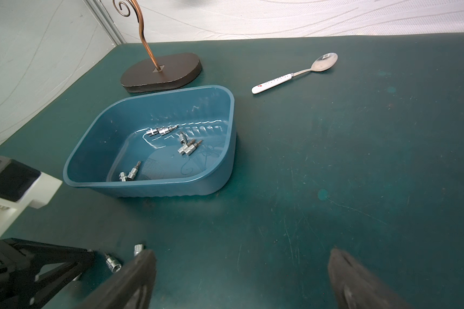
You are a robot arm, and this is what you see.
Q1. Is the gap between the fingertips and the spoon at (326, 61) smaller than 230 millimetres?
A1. No

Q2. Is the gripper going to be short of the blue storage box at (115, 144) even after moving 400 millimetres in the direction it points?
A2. No

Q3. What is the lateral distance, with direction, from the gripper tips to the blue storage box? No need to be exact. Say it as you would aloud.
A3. Left: two hundred thirty-three millimetres

